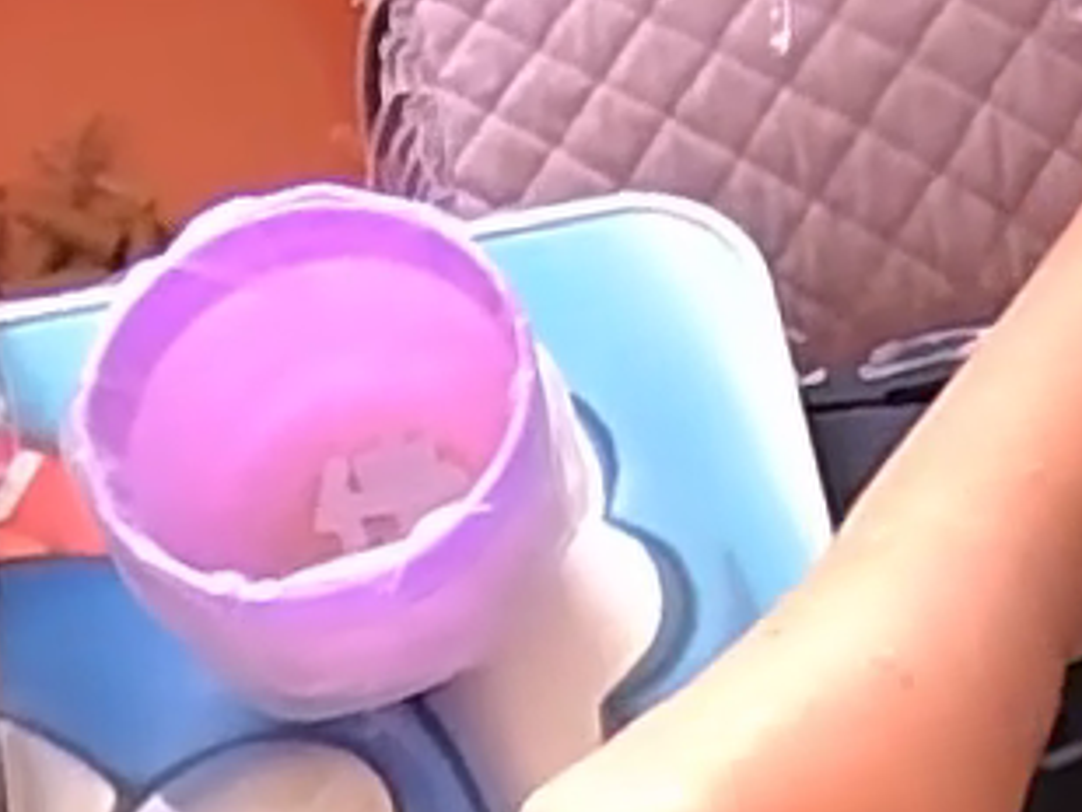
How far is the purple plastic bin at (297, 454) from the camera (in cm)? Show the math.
Edges: (318, 185), (318, 720)
Actual size ≈ 13.6 cm
Size in the image = 720 - 185 = 535 px
Focal length ≈ 1990 px
Depth = focal length · actual size / size in the image = 1990 · 13.6 / 535 = 50.6 cm
